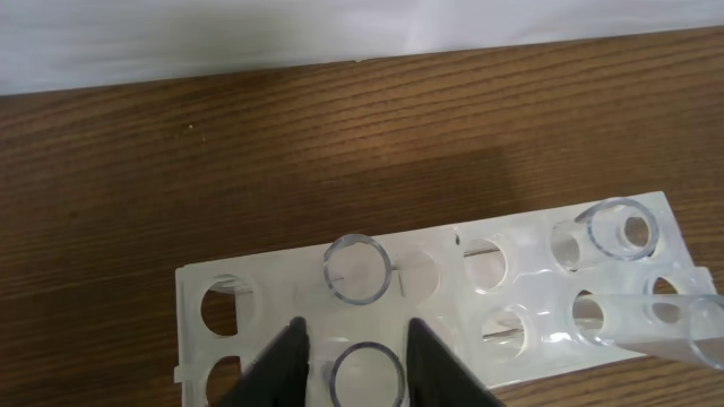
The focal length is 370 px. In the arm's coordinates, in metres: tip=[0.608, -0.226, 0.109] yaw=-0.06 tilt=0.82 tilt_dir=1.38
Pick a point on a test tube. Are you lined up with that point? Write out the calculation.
Test tube: pixel (612, 233)
Where the gripper would land, going straight down: (348, 338)
Error right in the picture ≈ 0.096 m
Error up in the picture ≈ 0.040 m
Picture right, in the arm's axes = (cos(yaw), sin(yaw)) = (cos(-0.06), sin(-0.06)) = (0.998, -0.060)
Picture up, in the arm's axes = (-sin(yaw), cos(yaw)) = (0.060, 0.998)
Move = error right × picture right + error up × picture up = 0.096 × (0.998, -0.060) + 0.040 × (0.060, 0.998) = (0.098, 0.034) m
New position = tip + move = (0.608, -0.226) + (0.098, 0.034) = (0.706, -0.192) m
Length of the move = √(0.098² + 0.034²) = 0.104 m
Lined up (within 0.02 m)? 0.104 ≥ 0.02, so no
